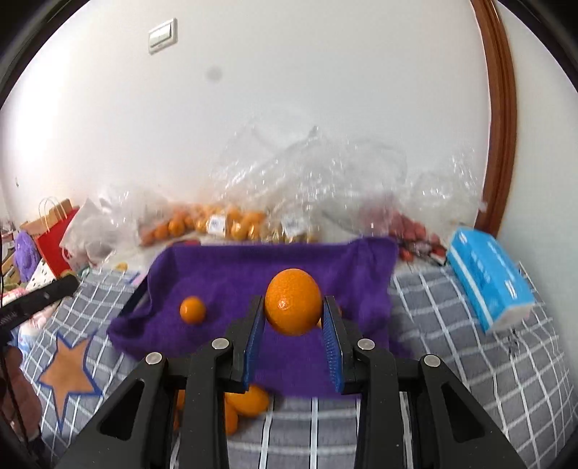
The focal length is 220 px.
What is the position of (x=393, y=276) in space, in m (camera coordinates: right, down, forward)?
(0.148, 0.045, 0.302)

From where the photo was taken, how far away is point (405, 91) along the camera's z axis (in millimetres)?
330

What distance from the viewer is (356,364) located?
0.069m

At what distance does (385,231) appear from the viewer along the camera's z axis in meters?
0.340

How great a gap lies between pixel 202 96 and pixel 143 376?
0.520 meters

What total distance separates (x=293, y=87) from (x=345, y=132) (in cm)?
14.2

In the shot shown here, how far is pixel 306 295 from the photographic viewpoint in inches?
4.25

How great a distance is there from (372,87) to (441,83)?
0.166m

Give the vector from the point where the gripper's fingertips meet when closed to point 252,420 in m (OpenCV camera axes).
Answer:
(-0.039, 0.127, 0.030)

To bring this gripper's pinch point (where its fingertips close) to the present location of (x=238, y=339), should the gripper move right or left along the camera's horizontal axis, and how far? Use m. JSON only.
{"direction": "left", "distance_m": 0.023}

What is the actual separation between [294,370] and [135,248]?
456 millimetres

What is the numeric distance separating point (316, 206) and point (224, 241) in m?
0.194

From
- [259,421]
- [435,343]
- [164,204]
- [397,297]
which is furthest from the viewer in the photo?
[164,204]

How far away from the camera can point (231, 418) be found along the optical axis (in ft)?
0.470

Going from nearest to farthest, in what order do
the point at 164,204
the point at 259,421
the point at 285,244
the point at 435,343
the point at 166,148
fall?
the point at 259,421, the point at 435,343, the point at 285,244, the point at 164,204, the point at 166,148

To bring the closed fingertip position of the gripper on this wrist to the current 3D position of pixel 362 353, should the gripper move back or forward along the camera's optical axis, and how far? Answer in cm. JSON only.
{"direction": "back", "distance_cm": 5.9}

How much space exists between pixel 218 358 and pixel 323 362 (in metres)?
0.168

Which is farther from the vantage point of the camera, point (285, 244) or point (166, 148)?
point (166, 148)

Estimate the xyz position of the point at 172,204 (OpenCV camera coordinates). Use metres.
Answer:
(-0.268, -0.093, 0.438)

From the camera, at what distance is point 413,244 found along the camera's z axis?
13.10 inches

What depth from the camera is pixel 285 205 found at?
0.382 metres

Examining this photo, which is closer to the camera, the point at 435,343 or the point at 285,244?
the point at 435,343

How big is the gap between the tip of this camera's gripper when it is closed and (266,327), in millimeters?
138

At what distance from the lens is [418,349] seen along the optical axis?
192mm

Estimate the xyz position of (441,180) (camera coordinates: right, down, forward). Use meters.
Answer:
(0.286, -0.126, 0.347)

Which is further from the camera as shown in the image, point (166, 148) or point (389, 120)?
point (166, 148)

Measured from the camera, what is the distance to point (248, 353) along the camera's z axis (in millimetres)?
73
